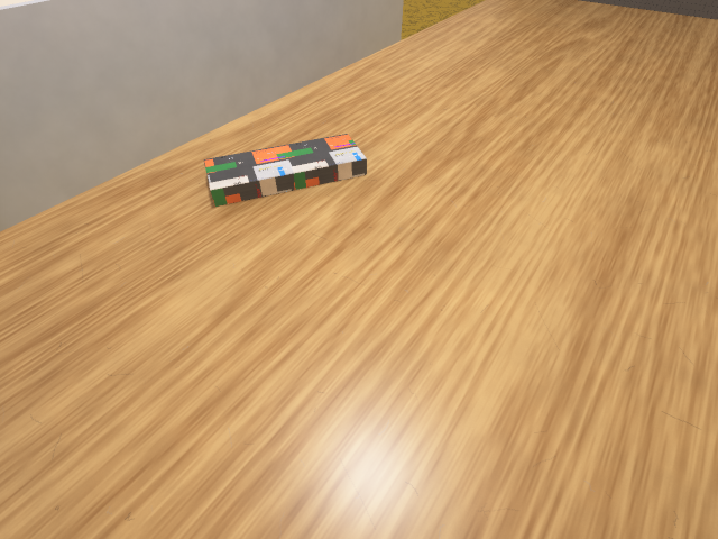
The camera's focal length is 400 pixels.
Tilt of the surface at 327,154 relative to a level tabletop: 0 deg
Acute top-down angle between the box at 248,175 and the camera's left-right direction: 21 deg
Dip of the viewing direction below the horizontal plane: 45 deg
